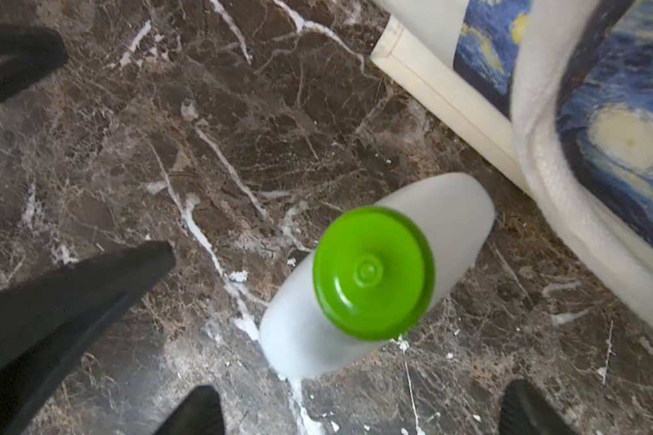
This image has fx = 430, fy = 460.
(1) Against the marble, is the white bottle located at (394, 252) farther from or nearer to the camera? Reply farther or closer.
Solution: closer
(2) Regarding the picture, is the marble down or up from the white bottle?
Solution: up
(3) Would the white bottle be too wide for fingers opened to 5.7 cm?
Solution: No.
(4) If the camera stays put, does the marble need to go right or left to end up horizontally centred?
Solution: right
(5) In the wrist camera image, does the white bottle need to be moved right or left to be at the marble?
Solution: left
